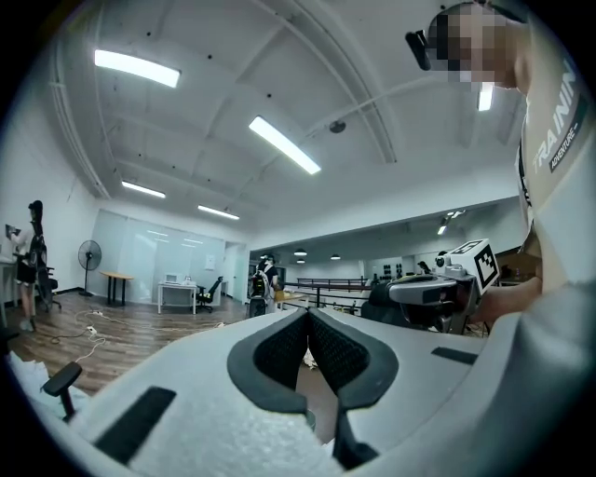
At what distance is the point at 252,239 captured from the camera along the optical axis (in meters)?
5.569

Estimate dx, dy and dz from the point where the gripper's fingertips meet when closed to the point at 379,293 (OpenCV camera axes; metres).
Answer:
(0.564, 0.356, 0.830)

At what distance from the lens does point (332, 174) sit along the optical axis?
334.8 centimetres

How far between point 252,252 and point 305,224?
110.18 inches

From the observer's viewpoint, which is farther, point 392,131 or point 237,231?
point 237,231

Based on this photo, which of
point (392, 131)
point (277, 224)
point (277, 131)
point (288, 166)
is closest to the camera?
point (277, 131)

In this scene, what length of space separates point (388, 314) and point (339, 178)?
3142 millimetres

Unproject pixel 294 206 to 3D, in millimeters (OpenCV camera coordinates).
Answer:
(-242, -961, 4152)

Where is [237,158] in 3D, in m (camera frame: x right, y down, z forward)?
(-1.551, -1.904, 2.933)

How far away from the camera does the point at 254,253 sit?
18.160ft

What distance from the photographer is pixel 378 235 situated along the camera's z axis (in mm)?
4493

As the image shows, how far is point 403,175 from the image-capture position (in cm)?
223.8

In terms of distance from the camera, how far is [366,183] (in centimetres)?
276.2

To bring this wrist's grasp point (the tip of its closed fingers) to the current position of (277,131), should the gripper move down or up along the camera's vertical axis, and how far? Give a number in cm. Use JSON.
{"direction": "up", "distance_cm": 135.4}

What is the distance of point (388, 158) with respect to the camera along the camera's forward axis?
2.384m

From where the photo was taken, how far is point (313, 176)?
3.494m

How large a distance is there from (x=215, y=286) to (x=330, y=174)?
14.927ft

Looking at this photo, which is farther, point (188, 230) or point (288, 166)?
point (188, 230)

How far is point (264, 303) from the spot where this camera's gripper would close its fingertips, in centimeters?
239.7

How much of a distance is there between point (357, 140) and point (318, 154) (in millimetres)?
841

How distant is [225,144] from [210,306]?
4461 millimetres

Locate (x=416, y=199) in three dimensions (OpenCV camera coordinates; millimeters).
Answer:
(2017, -684, 2055)

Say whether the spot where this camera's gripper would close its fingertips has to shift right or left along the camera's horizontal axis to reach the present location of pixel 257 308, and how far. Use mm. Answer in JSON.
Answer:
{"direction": "left", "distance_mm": 760}

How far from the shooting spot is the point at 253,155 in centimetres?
286.5

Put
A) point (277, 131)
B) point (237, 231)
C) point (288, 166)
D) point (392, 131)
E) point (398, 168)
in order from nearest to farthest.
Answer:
point (277, 131), point (392, 131), point (398, 168), point (288, 166), point (237, 231)

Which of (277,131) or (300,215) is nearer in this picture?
(277,131)

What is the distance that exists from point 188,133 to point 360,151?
3635mm
